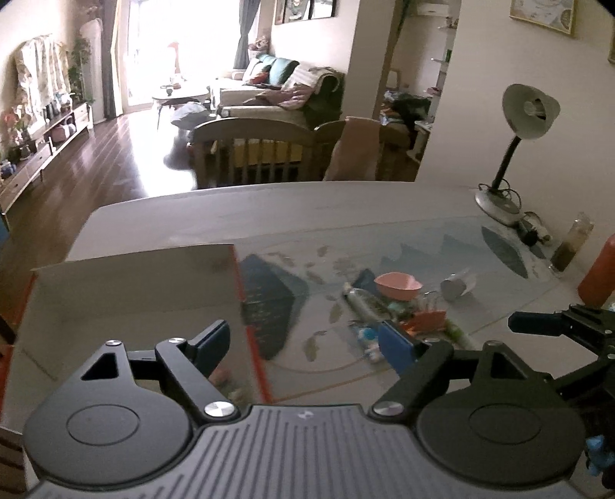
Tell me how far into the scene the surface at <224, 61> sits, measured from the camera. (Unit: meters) 3.662 m.
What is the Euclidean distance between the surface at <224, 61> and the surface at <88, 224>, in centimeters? 447.6 cm.
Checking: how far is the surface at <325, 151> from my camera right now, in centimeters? 114.3 cm.
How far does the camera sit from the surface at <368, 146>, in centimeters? 113.6 cm.
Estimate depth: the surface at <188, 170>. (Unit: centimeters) 224.7 cm.
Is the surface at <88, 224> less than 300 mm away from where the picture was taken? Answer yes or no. No.
